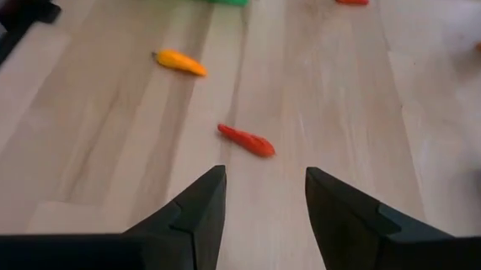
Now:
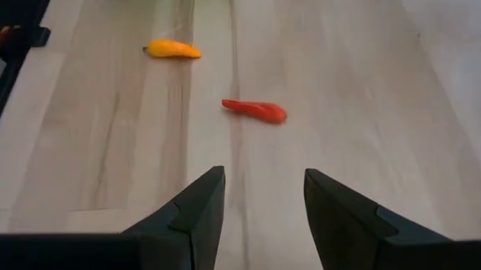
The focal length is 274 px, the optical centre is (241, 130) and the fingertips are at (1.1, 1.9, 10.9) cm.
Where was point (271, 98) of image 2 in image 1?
[263, 133]
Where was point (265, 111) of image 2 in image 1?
[256, 143]
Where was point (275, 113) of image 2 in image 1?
[263, 148]
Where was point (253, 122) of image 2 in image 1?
[242, 151]
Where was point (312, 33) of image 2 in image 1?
[312, 81]
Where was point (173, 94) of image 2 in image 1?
[172, 106]
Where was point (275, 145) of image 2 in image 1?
[259, 177]
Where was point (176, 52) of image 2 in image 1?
[184, 66]
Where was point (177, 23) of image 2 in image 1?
[189, 38]
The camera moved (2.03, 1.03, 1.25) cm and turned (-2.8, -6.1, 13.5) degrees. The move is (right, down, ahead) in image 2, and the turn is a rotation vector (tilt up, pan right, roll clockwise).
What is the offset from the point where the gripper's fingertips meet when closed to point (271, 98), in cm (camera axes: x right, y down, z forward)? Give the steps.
Same point in image 1: (263, 133)
Lens distortion: small
Without the rotation = (263, 133) rotated by (2.8, 6.1, -13.5) degrees = (291, 111)
Disparity in x = 291 − 271 = 20 px
Pixels from centre = 291 − 241 = 50 px
Depth = (focal length × move right − pixels from centre × move ahead) / disparity = (274 × 2.03 − 50 × 1.25) / 20 = (556.22 − 62.5) / 20 = 493.72 / 20 = 24.7 cm
Right of the camera = (x − centre x) × depth / focal length = (271 − 241) × 24.7 / 274 = 2.7 cm
Down from the camera = (y − centre y) × depth / focal length = (98 − 130) × 24.7 / 274 = -2.9 cm
Offset = (right, down, depth) − fingertips = (2.7, -2.9, 24.7) − (1.1, 1.9, 10.9) = (1.6, -4.8, 13.8) cm
Is that point where the fingertips would close? no
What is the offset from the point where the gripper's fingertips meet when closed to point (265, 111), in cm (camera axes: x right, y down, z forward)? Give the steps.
Same point in image 1: (256, 143)
Lens distortion: small
Without the rotation = (256, 143) rotated by (2.8, 6.1, -13.5) degrees = (286, 122)
Disparity in x = 286 − 265 = 21 px
Pixels from centre = 286 − 241 = 45 px
Depth = (focal length × move right − pixels from centre × move ahead) / disparity = (274 × 2.03 − 45 × 1.25) / 21 = (556.22 − 56.25) / 21 = 499.97 / 21 = 23.8 cm
Right of the camera = (x − centre x) × depth / focal length = (265 − 241) × 23.8 / 274 = 2.1 cm
Down from the camera = (y − centre y) × depth / focal length = (111 − 130) × 23.8 / 274 = -1.7 cm
Offset = (right, down, depth) − fingertips = (2.1, -1.7, 23.8) − (1.1, 1.9, 10.9) = (1.0, -3.6, 12.9) cm
Is that point where the fingertips would close? no
